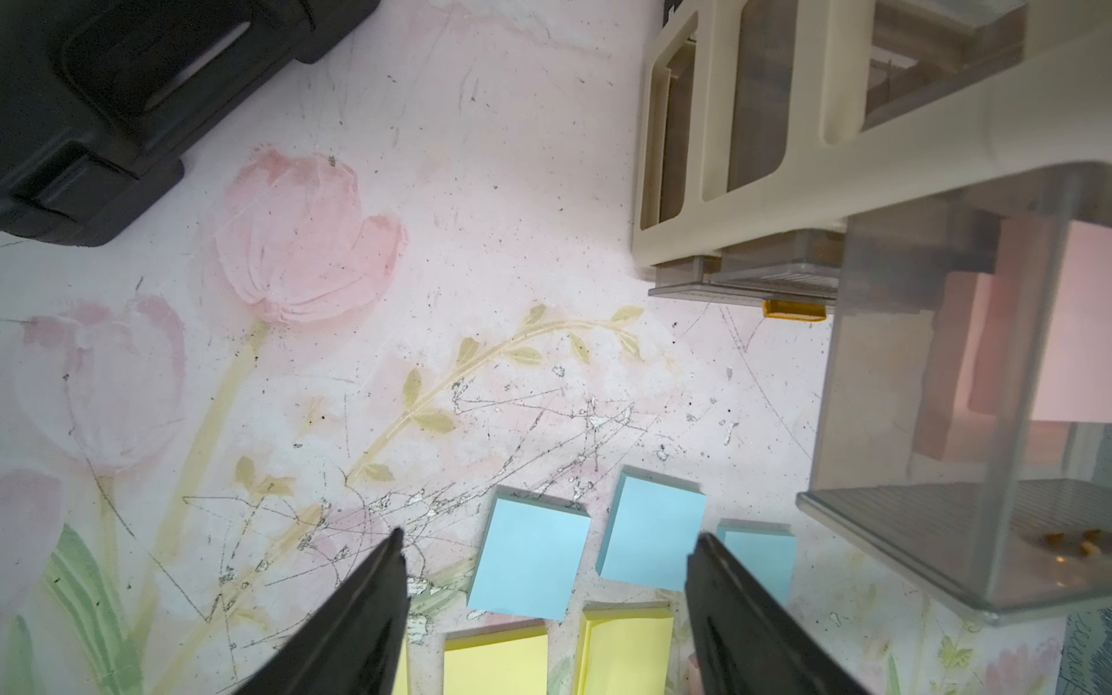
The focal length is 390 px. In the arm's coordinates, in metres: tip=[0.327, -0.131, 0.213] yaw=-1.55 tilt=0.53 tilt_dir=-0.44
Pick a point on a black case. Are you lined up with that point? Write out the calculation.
Black case: pixel (94, 143)
Going straight down, the gripper lands at: (481, 411)
Offset right in the image ≈ -0.182 m
Offset up in the image ≈ 0.136 m
Image right, in the arm's axes = (cos(yaw), sin(yaw)) = (cos(-1.55), sin(-1.55)) = (0.021, -1.000)
Image up, in the arm's axes = (-sin(yaw), cos(yaw)) = (1.000, 0.021)
Move = offset right × image right + offset up × image up = -0.182 × (0.021, -1.000) + 0.136 × (1.000, 0.021) = (0.132, 0.185) m
Goal = tip + move = (0.327, -0.131) + (0.132, 0.185) = (0.459, 0.054) m
Length of the move = √(0.132² + 0.185²) = 0.227 m
Lined up (within 0.02 m)? 0.227 ≥ 0.02, so no
